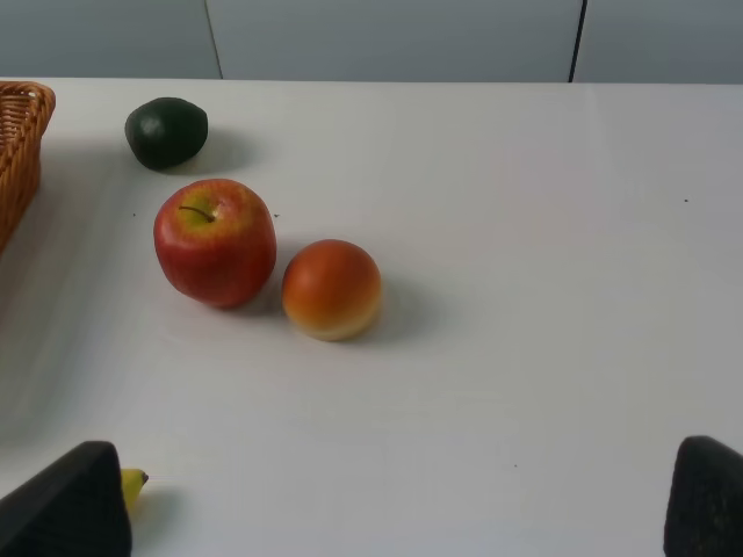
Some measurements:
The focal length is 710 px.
Tell me if the red apple at pixel (215,237) would slide into a 4 centimetres opening without touching the sides.
nope
